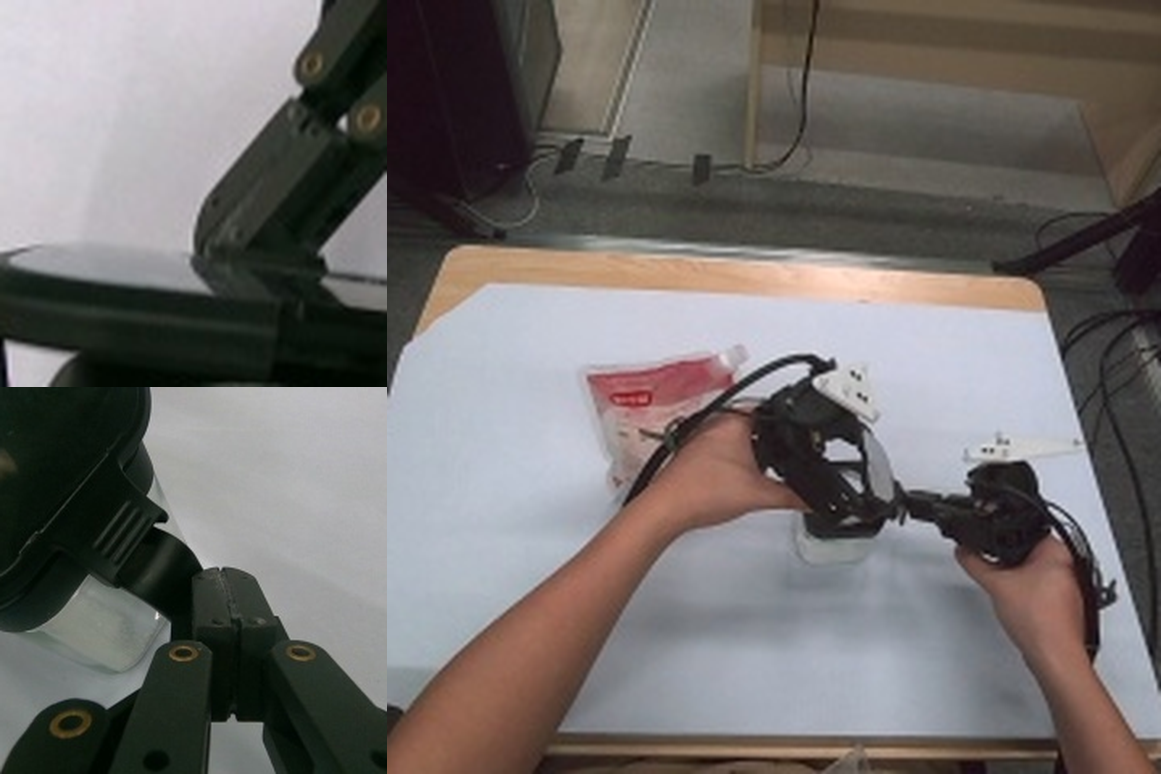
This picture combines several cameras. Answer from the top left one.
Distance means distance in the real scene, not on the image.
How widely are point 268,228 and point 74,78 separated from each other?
0.432 ft

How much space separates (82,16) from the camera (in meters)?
0.292

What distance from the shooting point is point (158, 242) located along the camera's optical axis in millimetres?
242

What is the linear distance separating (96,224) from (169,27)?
0.085 m

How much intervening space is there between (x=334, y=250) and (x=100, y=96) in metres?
0.094

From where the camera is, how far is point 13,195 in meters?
0.249

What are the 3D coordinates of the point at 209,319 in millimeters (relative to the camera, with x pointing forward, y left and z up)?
(75, -2, -12)

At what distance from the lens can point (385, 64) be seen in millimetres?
171

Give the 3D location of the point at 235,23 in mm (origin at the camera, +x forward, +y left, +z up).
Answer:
(294, -15, 60)

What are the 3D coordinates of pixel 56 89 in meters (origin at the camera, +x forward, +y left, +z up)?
(0.273, 0.045, 0.034)

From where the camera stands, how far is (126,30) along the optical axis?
0.289m

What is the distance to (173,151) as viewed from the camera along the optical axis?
10.29 inches

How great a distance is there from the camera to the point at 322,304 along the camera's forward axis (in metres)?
0.077

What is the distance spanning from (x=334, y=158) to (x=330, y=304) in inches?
3.45

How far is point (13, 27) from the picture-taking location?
0.287 meters

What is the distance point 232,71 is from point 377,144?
0.131 metres

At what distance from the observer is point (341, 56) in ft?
0.548
